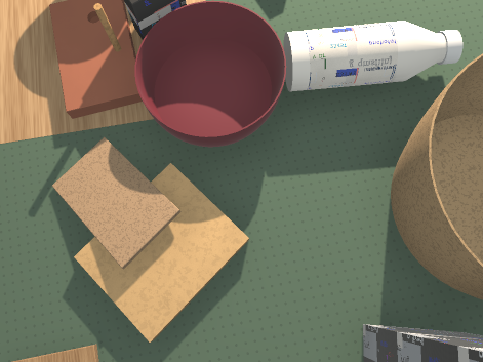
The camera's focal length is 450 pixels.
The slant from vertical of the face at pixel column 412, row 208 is 6 degrees.
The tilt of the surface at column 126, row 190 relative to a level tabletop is 14 degrees.
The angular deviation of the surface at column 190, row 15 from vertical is 4 degrees.
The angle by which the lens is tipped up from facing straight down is 14 degrees.
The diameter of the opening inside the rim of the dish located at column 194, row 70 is 131mm.
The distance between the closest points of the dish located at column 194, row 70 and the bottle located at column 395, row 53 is 5mm.
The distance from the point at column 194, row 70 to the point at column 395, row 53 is 185mm.
